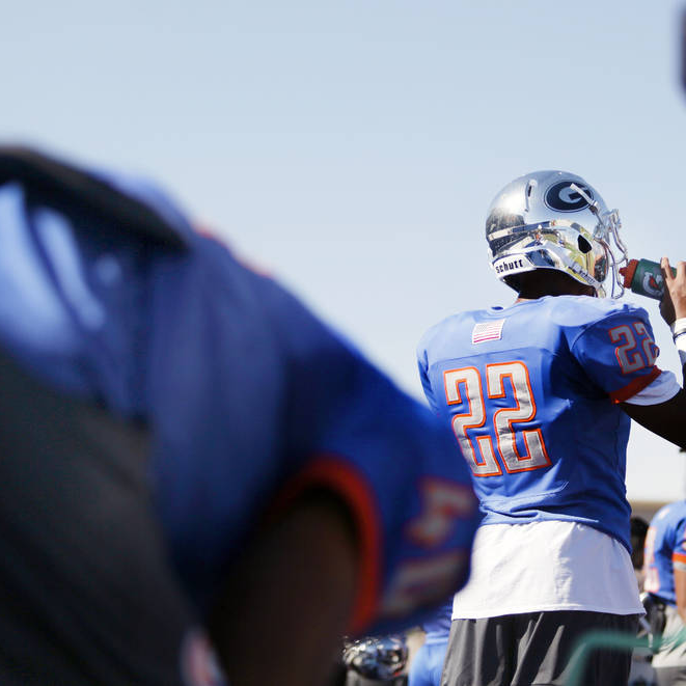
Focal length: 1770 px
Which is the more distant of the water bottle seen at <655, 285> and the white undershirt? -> the water bottle
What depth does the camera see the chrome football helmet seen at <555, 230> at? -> about 3.81m
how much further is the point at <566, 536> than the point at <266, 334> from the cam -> about 1.40m
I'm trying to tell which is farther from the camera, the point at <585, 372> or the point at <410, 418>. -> the point at <585, 372>
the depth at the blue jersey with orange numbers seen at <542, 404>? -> about 3.39m
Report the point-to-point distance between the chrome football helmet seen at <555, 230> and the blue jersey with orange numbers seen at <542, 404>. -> about 0.55m
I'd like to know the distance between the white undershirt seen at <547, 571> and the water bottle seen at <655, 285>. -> about 0.91m
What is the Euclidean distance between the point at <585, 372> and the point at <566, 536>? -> about 0.32m
